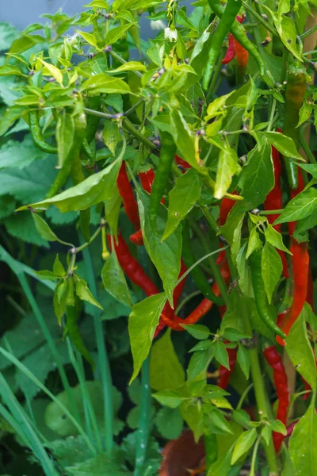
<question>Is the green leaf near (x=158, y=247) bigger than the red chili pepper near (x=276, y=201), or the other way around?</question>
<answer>the red chili pepper</answer>
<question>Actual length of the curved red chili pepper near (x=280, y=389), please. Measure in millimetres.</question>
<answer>102 mm</answer>
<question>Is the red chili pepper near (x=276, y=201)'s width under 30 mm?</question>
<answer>yes</answer>
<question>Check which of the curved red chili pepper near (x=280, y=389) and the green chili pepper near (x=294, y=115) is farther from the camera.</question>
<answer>the curved red chili pepper</answer>
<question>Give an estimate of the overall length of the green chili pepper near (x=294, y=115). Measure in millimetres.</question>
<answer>97 mm</answer>
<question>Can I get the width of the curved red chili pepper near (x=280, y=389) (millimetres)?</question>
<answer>12 mm</answer>
